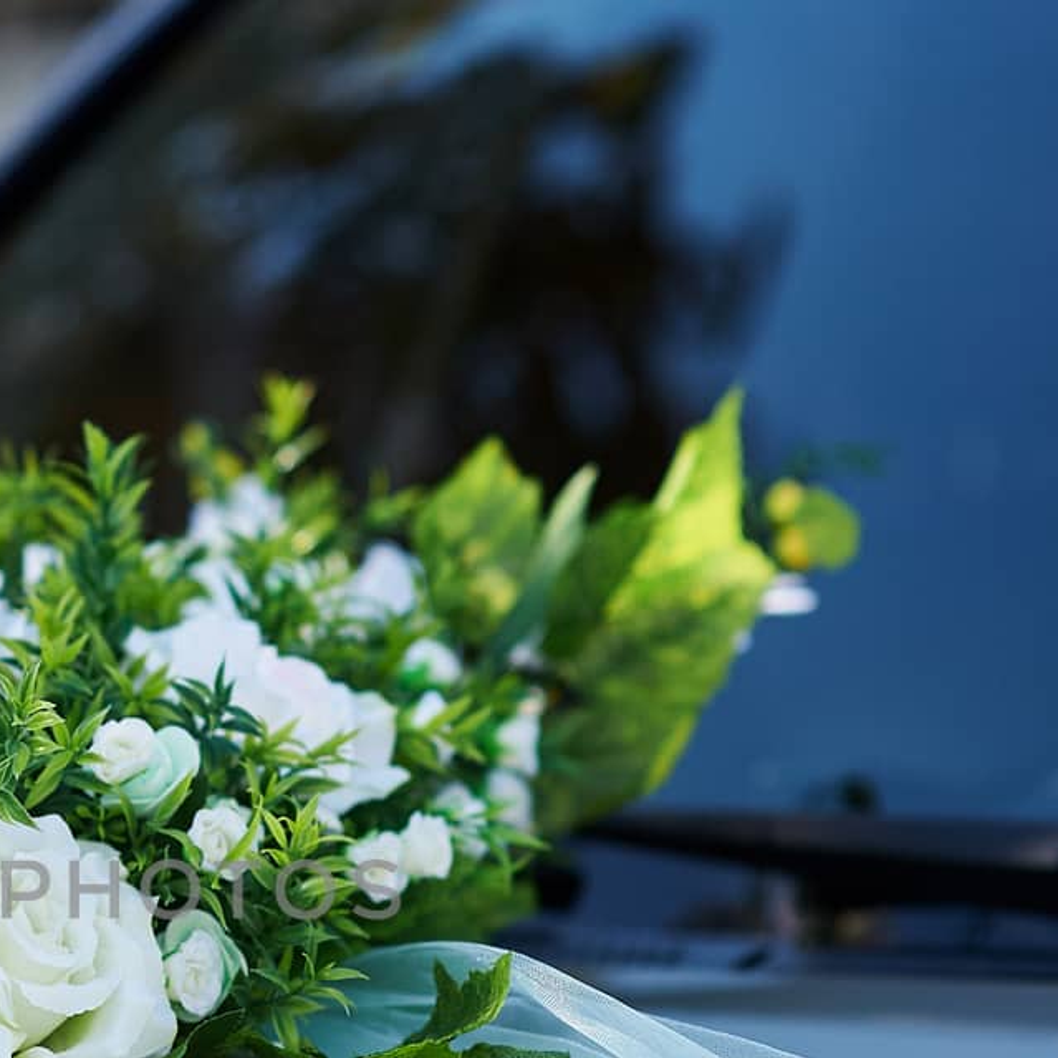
the green leaf at (656, 636) length estimate	15.2 cm
width of the green leaf at (656, 636) in scene	6.1 cm
shallower of the green leaf at (656, 636) and the white rose at (27, 981)	the white rose
